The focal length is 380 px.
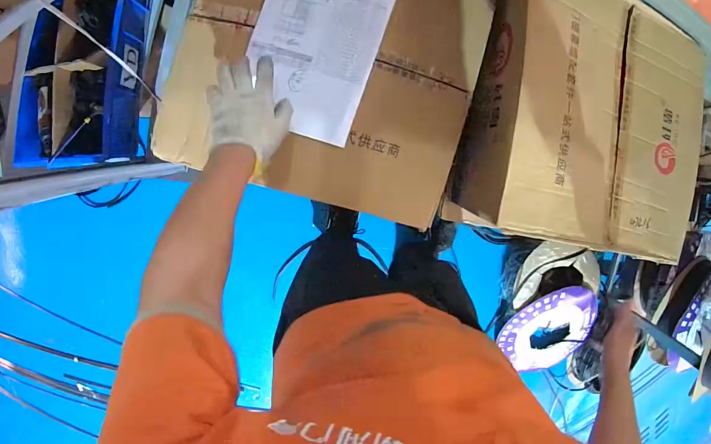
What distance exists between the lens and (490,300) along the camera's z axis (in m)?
1.338

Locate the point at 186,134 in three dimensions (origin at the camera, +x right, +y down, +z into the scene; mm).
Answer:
(-298, -156, 604)

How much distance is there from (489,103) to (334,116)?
289 mm

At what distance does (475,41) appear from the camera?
596 millimetres

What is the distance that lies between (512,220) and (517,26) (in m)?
0.334

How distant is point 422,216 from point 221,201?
38.5cm

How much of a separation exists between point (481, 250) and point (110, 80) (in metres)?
1.240

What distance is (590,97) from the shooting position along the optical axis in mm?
566

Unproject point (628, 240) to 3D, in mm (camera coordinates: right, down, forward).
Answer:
(552, 34, 611)

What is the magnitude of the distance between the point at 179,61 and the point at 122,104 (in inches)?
8.28

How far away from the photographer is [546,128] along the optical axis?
22.00 inches

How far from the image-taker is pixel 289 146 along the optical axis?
2.016ft

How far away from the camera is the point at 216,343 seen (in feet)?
0.831

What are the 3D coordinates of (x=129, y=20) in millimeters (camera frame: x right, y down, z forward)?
(-520, -475, 663)

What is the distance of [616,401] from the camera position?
1.238ft

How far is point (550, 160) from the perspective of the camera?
57.2 centimetres

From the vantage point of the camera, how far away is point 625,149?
59.5 cm

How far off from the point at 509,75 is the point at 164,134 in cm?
60.9
